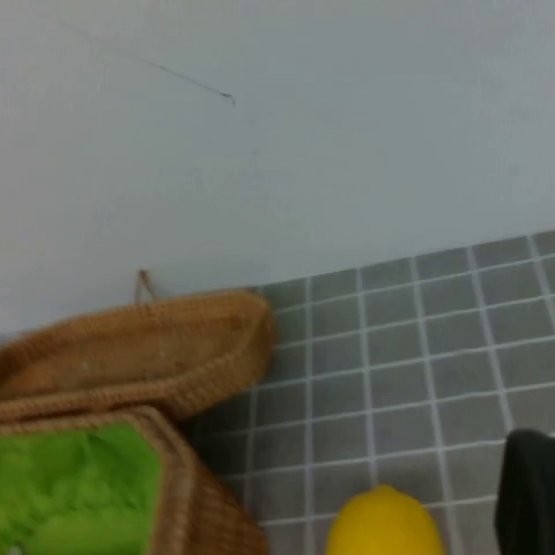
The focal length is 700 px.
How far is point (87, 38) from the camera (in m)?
0.510
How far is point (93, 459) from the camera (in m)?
0.504
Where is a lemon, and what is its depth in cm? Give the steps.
Location: (384, 526)
Endpoints: (334, 519), (434, 519)
Size in the image = 434 - 334 = 100 px
Real size ≈ 6.0 cm
Distance = focal length · real size / size in the image = 700 · 6.0 / 100 = 42.0 cm
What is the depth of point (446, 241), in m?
0.624
